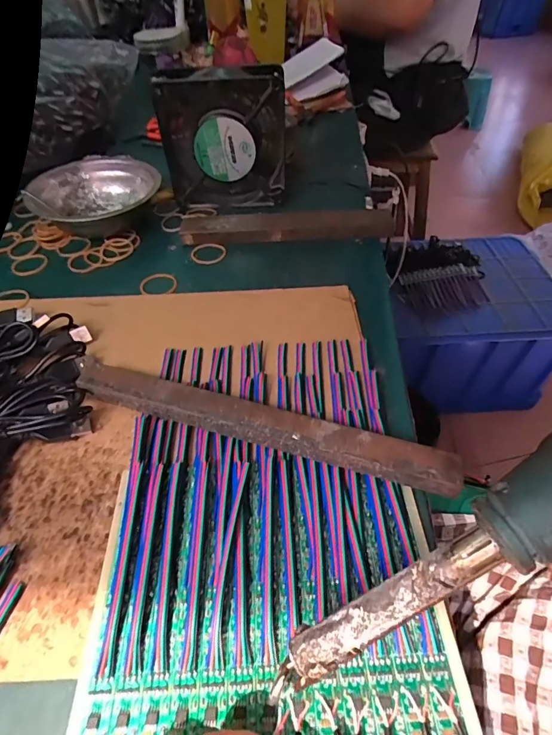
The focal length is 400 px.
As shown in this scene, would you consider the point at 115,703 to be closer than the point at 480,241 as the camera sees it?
Yes

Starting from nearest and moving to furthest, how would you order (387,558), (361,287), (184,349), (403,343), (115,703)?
(115,703) → (387,558) → (184,349) → (361,287) → (403,343)

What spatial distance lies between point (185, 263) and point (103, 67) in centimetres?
40.2

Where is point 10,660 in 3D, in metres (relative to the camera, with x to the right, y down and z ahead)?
(-0.119, 0.131, 0.180)

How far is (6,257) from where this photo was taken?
1.288ft

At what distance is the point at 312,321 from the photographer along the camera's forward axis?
1.036 ft

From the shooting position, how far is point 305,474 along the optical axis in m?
0.232

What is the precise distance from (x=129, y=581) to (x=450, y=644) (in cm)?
15.3

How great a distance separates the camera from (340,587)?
19.5cm

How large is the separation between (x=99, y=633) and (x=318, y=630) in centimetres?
10.7

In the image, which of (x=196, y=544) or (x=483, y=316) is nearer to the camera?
(x=196, y=544)

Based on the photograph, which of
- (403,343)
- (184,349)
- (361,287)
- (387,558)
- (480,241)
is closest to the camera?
(387,558)

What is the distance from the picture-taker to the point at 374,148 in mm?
1142

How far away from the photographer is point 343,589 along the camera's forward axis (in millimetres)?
194

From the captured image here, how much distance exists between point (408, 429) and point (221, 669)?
16.1cm

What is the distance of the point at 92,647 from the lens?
0.597ft

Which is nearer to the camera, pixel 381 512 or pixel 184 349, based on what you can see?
pixel 381 512

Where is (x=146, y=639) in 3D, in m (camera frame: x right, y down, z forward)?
(-0.059, 0.124, 0.184)

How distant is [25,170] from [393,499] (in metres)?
0.563

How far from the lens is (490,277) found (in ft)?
3.412

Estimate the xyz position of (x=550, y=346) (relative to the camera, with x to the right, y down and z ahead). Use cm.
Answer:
(65.2, -5.0, 95.6)

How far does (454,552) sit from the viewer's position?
0.142m

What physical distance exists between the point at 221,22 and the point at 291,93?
0.787ft
